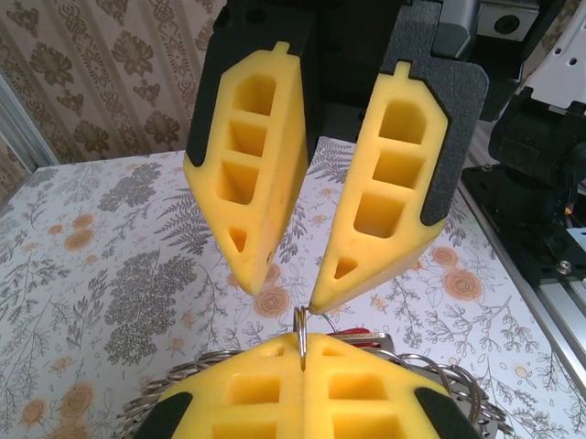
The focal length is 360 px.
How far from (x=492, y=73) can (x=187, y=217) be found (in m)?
0.455

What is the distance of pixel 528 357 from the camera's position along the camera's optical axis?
313mm

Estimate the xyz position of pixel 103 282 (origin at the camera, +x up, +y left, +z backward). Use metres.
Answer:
(-0.076, 0.236, -0.434)

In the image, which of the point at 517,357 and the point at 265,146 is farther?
the point at 517,357

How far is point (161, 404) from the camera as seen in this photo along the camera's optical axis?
2.40 inches

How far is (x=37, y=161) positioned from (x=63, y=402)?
1.790ft

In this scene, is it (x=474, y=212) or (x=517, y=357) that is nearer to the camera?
(x=517, y=357)

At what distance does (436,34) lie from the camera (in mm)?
87

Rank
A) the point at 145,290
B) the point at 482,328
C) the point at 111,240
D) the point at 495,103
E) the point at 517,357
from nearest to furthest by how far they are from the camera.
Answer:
the point at 495,103
the point at 517,357
the point at 482,328
the point at 145,290
the point at 111,240

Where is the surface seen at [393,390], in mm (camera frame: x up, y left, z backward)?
(-31, -17, -64)

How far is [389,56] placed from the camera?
0.088 metres

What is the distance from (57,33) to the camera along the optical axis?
1.849 feet

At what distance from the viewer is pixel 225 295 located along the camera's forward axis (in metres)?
0.398

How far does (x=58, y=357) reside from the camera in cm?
36.5

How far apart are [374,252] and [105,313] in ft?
1.317

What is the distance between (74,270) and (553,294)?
553mm

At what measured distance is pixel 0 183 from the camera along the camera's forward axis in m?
0.622
